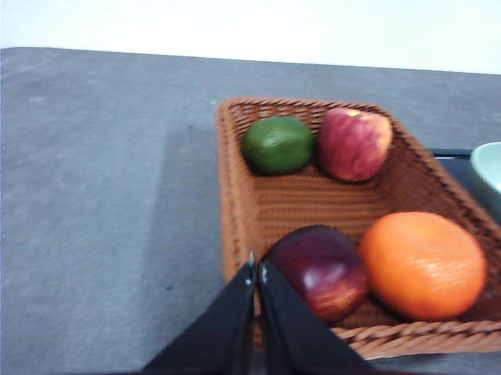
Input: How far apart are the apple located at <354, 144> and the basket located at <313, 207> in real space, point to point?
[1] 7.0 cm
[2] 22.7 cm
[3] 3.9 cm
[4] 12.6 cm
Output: [1] 7.0 cm
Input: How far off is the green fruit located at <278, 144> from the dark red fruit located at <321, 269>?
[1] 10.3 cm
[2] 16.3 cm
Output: [2] 16.3 cm
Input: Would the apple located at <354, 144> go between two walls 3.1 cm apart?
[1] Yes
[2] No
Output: [2] No
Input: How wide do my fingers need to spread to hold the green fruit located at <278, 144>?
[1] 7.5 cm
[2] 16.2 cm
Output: [1] 7.5 cm
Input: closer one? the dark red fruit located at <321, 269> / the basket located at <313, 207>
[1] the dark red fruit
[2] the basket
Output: [1] the dark red fruit
